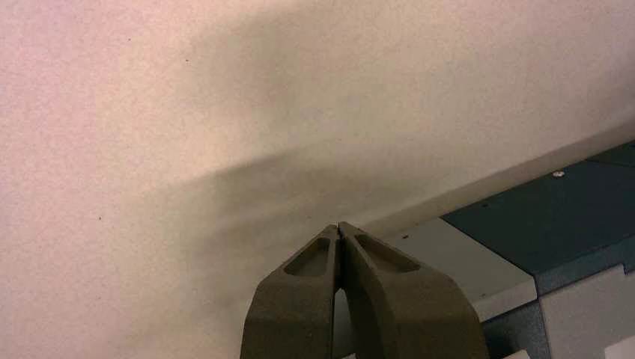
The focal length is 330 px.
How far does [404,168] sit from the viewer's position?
0.19m

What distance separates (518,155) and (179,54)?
0.21 meters

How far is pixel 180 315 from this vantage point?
0.637ft

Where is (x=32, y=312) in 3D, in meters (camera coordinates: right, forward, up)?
(-0.160, 0.181, -0.075)

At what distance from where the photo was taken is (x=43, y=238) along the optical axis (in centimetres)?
17.7

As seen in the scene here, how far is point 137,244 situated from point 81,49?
0.350 ft

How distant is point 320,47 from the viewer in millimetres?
177

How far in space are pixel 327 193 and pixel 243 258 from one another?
6.3 cm

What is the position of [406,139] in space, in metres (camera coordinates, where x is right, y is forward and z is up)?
(0.053, 0.190, 0.024)

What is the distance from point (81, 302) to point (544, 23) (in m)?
0.31

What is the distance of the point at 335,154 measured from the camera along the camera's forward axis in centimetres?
18.7

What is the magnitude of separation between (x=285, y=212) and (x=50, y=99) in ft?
0.45

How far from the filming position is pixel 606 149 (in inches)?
8.13

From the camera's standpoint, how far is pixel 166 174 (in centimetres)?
17.9

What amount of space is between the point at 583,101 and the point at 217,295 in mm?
255

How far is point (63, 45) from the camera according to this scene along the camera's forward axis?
0.531ft

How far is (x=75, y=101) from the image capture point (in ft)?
0.55

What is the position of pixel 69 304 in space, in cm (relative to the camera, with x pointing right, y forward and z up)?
(-14.1, 18.3, -7.1)
